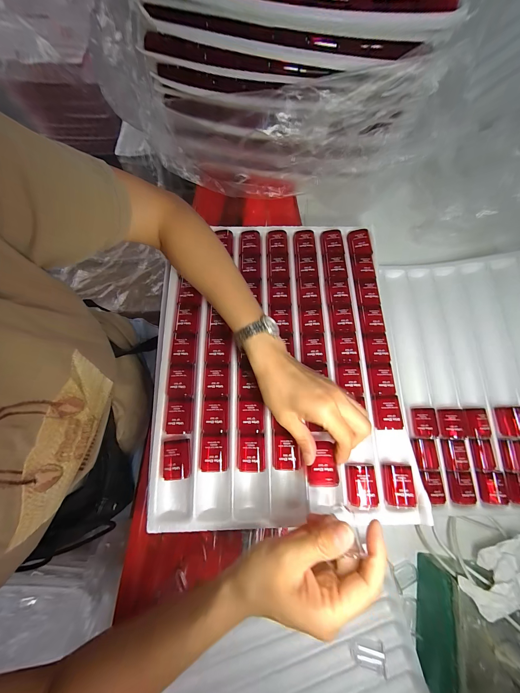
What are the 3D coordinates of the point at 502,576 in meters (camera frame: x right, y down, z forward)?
(0.278, 0.265, 0.289)

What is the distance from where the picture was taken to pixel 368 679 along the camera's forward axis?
29.8 cm

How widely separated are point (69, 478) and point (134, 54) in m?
0.557

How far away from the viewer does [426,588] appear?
1.097ft

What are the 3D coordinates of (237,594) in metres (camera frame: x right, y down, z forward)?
(-0.017, 0.191, 0.194)

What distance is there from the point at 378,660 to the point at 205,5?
2.614 ft

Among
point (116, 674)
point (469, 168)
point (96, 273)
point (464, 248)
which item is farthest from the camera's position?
point (96, 273)

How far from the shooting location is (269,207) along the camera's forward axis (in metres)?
0.510

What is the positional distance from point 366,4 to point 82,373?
51.9cm

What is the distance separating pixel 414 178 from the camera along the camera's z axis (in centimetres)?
44.6

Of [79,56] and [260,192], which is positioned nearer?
[260,192]

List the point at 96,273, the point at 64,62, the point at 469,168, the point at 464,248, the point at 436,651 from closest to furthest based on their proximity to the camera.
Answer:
the point at 436,651, the point at 469,168, the point at 464,248, the point at 96,273, the point at 64,62

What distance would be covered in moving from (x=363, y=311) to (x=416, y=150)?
0.843ft

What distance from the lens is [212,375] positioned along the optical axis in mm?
305

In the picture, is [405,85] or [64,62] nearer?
[405,85]

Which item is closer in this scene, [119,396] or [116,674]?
[116,674]

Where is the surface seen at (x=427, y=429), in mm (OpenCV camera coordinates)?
(244, 122, 367)

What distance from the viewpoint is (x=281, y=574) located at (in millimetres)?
184

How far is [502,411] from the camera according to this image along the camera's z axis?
0.377 m

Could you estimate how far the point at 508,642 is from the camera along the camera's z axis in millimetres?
280

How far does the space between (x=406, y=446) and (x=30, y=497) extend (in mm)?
384

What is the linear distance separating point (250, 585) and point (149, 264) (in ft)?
2.735

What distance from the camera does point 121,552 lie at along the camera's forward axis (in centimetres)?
53.9
